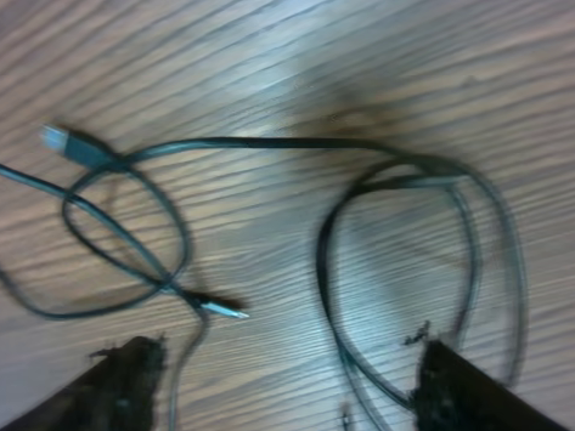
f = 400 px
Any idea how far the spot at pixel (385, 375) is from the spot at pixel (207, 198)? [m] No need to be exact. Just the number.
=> 0.17
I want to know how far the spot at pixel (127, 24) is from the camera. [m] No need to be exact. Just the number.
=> 0.21
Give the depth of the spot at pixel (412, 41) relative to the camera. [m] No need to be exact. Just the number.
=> 0.20
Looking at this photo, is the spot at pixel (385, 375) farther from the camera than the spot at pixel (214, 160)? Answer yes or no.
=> Yes
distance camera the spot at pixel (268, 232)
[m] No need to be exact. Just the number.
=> 0.24
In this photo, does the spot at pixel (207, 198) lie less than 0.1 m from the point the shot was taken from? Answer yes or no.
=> No
